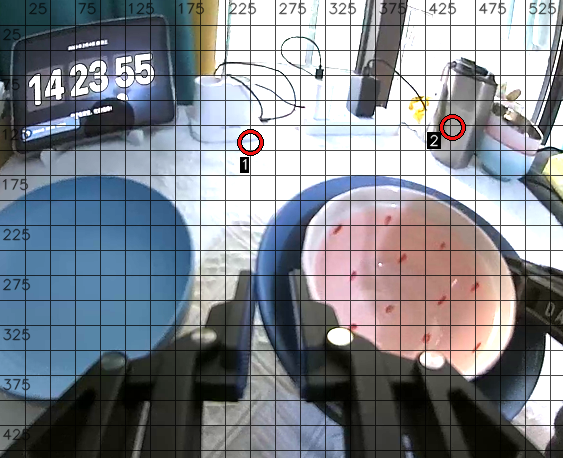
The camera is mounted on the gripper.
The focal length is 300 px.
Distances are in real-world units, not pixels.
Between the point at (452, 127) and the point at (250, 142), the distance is 30.6 centimetres.
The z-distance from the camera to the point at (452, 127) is 37.7 centimetres.
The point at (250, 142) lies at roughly 39.4 centimetres from the camera.
